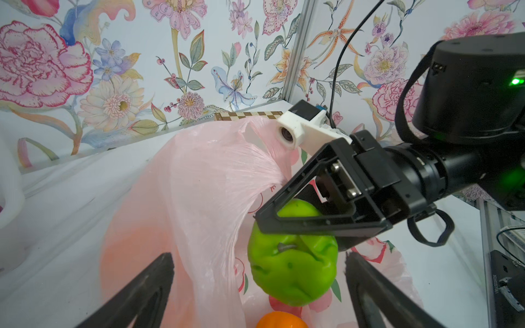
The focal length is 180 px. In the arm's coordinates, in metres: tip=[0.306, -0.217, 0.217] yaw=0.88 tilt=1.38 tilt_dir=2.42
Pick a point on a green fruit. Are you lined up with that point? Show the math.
Green fruit: pixel (293, 269)
Spot straight below the gripper: below the picture
Error right in the picture ≈ 0.025 m
Error up in the picture ≈ 0.008 m
Picture right, in the arm's axes = (cos(yaw), sin(yaw)) = (cos(0.88), sin(0.88)) = (0.637, 0.771)
Picture up, in the arm's axes = (-sin(yaw), cos(yaw)) = (-0.771, 0.637)
Move = error right × picture right + error up × picture up = 0.025 × (0.637, 0.771) + 0.008 × (-0.771, 0.637) = (0.010, 0.024) m
New position = tip + move = (0.306, -0.217) + (0.010, 0.024) = (0.316, -0.193) m
Length of the move = √(0.010² + 0.024²) = 0.026 m
Lined up (within 0.02 m)? 0.026 ≥ 0.02, so no
